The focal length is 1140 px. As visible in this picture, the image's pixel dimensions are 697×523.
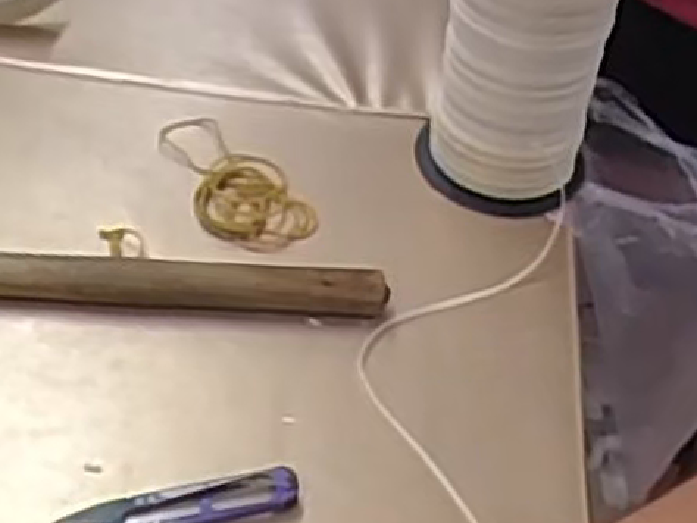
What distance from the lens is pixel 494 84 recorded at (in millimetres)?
586

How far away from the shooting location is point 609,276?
25.73 inches

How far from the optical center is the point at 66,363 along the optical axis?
529mm

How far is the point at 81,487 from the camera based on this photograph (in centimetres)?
48.2

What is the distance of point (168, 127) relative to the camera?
0.66m

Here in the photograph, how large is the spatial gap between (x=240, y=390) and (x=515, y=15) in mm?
224

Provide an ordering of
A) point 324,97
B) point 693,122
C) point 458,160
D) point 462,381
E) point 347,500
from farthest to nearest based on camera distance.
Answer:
point 693,122
point 324,97
point 458,160
point 462,381
point 347,500

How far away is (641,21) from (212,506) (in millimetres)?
652

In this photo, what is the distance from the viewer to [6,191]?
61.1cm

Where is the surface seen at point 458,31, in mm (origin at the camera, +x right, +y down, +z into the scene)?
(57, -121, 598)

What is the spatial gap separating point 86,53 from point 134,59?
0.03m

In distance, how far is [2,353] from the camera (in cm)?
52.7

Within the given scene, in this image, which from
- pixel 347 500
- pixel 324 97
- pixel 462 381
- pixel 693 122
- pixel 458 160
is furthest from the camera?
pixel 693 122

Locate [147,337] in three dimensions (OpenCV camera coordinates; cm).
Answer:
(-9.6, 3.6, 54.3)

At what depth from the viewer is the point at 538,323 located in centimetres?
58.8

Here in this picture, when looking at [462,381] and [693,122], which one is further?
[693,122]

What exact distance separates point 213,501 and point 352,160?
24.5cm

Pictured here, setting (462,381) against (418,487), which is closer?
(418,487)

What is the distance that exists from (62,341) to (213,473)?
10.5 cm

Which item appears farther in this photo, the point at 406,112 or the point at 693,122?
the point at 693,122

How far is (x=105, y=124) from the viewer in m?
0.67

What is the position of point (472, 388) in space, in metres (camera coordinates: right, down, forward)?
(0.060, 0.061, 0.552)

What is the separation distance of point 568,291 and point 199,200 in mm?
201
